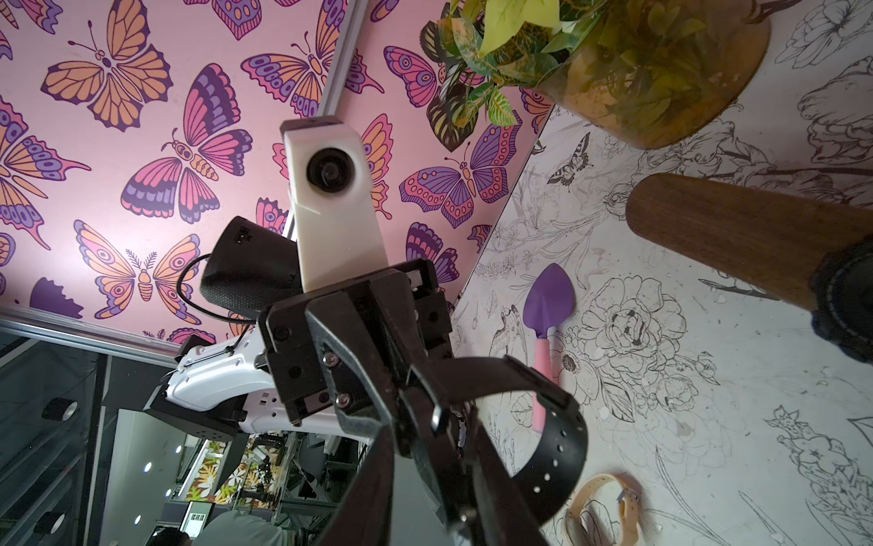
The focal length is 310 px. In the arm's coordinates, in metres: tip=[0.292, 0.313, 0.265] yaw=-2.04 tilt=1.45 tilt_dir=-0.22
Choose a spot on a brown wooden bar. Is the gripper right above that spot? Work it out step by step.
Brown wooden bar: at (732, 237)
Where the gripper would land: (430, 442)
Gap right in the picture: about 0.073 m
Gap up in the picture: about 0.114 m
Picture right, in the arm's axes = (cos(yaw), sin(yaw)) = (cos(-2.04), sin(-2.04)) = (-0.452, -0.892)
Picture up, in the arm's axes = (-sin(yaw), cos(yaw)) = (0.892, -0.452)
Move = gap right * picture right + gap up * picture up = 0.073 * (-0.452, -0.892) + 0.114 * (0.892, -0.452) = (0.069, -0.117) m
Goal = tip + move = (0.292, 0.313) + (0.069, -0.117) = (0.361, 0.196) m
Distance to move = sqrt(0.069^2 + (-0.117)^2) = 0.136 m
Lined up (within 0.02 m)? 0.136 >= 0.02, so no
